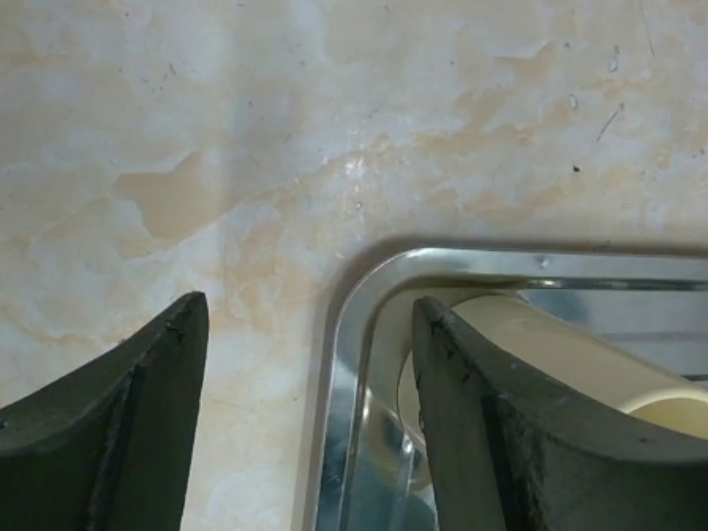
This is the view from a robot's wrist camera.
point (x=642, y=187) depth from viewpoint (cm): 28.4
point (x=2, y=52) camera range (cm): 17.9
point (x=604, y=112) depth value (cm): 26.6
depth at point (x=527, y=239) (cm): 26.9
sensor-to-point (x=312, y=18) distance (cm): 21.1
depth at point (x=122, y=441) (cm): 8.4
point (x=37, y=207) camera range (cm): 19.5
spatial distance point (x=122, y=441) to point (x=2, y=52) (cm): 15.2
